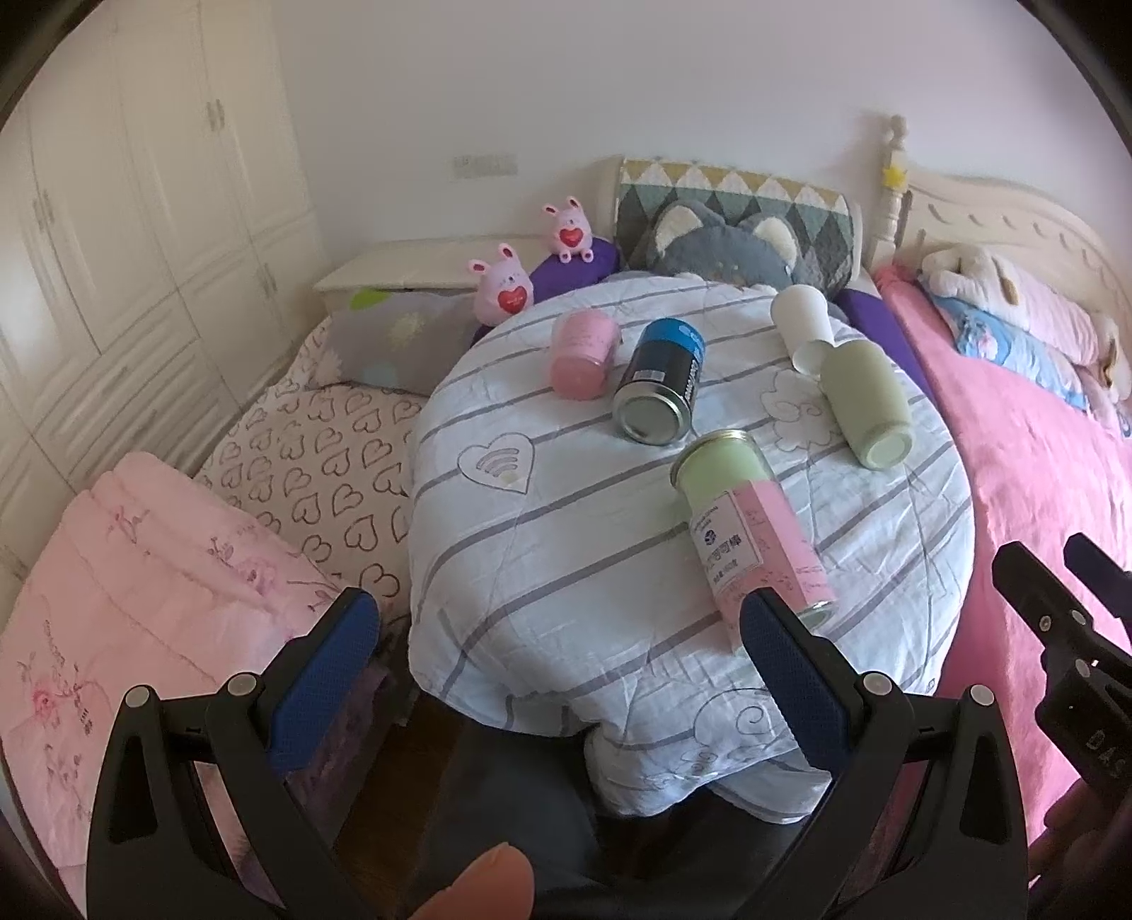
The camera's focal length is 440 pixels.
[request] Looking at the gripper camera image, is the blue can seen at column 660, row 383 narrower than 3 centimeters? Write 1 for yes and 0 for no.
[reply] 0
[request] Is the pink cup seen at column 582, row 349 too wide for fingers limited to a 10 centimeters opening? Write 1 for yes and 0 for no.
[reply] 0
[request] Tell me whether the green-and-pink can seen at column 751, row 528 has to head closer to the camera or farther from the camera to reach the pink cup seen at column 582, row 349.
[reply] Farther.
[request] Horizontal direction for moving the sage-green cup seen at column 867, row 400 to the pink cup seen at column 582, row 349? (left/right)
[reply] Left.
